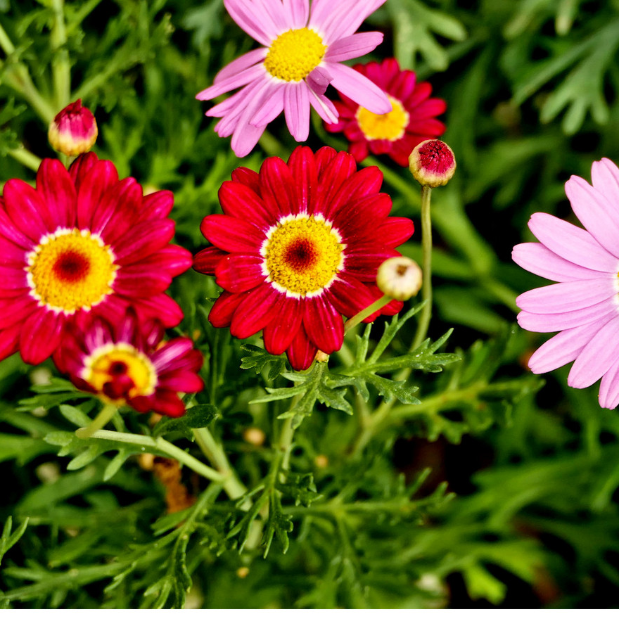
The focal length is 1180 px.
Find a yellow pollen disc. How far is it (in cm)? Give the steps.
Location: (71, 270)
Edges: (27, 278), (113, 263)
Size in pixels = √((113 - 27)² + (278 - 263)²) = 87 px
Real size ≈ 1.7 cm
Depth = focal length · real size / size in pixels = 1180 · 1.7 / 87 = 23.1 cm
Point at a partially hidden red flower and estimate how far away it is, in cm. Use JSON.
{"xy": [68, 257], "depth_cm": 22.3}
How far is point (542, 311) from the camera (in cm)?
22.7
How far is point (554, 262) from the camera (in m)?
0.23
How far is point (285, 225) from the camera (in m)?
0.23
